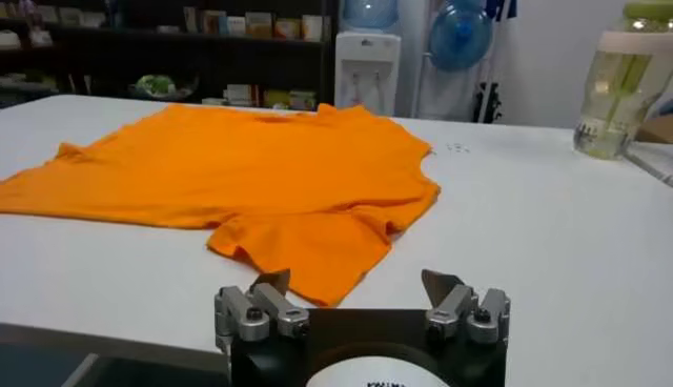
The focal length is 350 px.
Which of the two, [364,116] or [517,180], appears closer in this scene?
[517,180]

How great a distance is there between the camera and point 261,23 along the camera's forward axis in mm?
1821

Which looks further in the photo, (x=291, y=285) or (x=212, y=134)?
(x=212, y=134)

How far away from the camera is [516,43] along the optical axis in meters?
1.79

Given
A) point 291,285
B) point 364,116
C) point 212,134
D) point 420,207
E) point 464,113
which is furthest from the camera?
point 464,113

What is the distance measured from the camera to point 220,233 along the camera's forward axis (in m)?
0.35

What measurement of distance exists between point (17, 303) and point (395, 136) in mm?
543

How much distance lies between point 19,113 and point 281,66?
1480 mm

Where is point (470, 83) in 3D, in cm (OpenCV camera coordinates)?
(72.7, -64.2, 191.6)

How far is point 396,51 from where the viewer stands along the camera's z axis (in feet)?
5.10

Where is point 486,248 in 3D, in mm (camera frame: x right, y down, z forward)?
(152, 52, 359)

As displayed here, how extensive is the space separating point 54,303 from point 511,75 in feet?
6.91

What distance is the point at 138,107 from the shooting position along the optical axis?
2.453 ft

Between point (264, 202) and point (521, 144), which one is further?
point (521, 144)

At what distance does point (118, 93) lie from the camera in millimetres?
2040

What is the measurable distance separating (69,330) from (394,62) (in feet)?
5.17

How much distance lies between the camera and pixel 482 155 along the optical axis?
0.58 m

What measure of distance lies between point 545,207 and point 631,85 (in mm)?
266

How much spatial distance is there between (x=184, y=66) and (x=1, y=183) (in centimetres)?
190.3

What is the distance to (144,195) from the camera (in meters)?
0.42

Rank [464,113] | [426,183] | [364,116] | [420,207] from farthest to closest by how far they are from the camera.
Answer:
[464,113], [364,116], [426,183], [420,207]

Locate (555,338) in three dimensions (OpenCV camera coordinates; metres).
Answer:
(0.166, 0.106, 0.263)

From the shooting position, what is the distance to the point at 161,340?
0.25m
